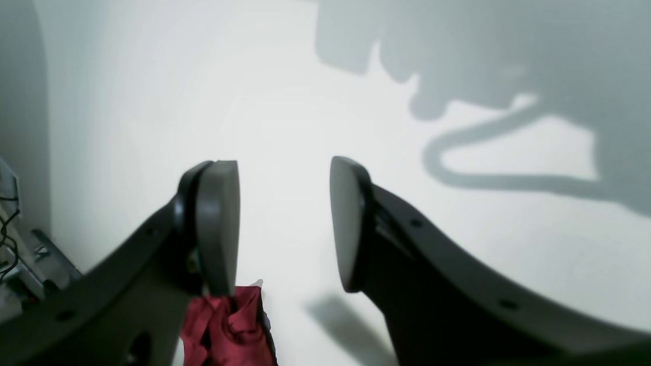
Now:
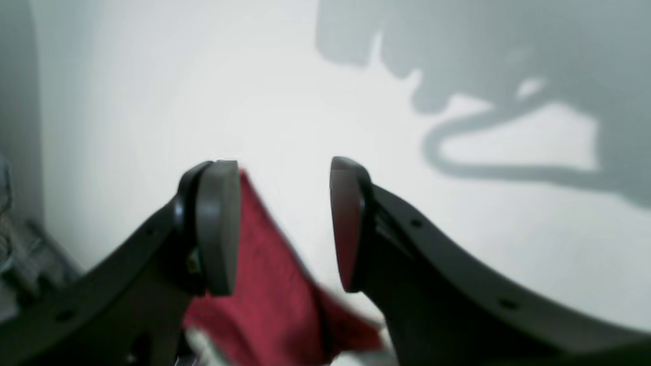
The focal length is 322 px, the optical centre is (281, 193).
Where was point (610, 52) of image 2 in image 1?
[604, 65]
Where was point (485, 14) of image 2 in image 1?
[481, 29]
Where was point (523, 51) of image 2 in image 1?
[519, 64]
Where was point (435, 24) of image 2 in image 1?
[434, 38]
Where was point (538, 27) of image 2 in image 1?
[534, 41]
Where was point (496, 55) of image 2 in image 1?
[493, 68]
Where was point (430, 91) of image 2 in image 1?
[429, 102]
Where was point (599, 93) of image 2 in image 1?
[595, 105]
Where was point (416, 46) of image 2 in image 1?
[415, 59]
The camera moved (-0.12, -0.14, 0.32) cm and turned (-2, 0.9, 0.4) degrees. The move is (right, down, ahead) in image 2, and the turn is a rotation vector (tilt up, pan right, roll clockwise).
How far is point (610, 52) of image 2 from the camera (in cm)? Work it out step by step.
In image 1: (604, 65)
Lens distortion: too large to triangulate
Estimated depth ≈ 11.0 cm
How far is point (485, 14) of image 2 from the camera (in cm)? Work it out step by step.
In image 1: (481, 29)
Lens distortion: small
With the camera's turn undone = (481, 29) rotated by (2, -0.9, -0.4) degrees = (477, 15)
Shift in x = 477 − 485 = -8 px, too small to triangulate
Estimated depth ≈ 12.5 cm
